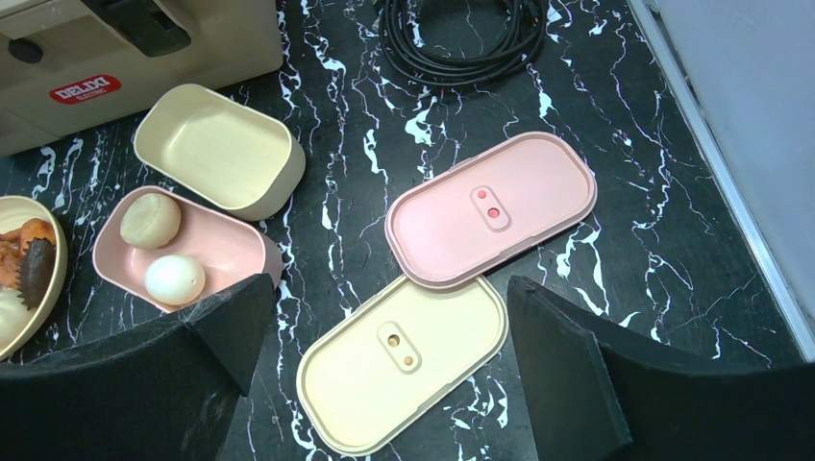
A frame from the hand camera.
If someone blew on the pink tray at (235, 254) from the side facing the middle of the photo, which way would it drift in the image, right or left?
left

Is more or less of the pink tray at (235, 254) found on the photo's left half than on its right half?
more

